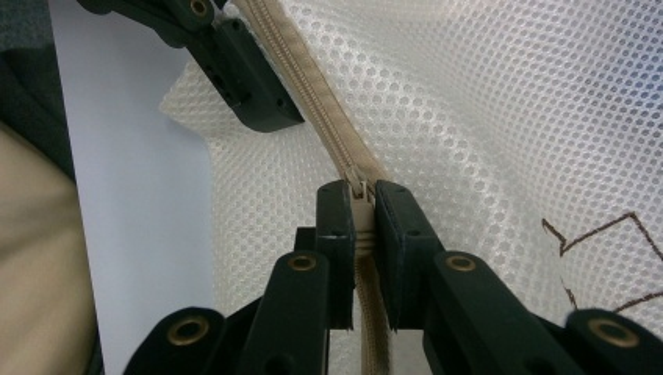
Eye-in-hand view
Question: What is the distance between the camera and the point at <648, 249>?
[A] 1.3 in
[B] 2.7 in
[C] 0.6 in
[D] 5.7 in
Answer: [D] 5.7 in

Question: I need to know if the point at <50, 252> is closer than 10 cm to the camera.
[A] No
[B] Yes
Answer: [A] No

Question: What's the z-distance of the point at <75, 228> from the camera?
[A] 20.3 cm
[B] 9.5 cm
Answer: [A] 20.3 cm

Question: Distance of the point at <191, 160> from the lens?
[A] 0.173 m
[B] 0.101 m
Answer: [A] 0.173 m

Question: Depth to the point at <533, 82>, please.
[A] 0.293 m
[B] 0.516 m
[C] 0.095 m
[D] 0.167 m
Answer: [D] 0.167 m

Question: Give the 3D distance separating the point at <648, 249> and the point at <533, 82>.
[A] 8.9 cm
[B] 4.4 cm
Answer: [A] 8.9 cm

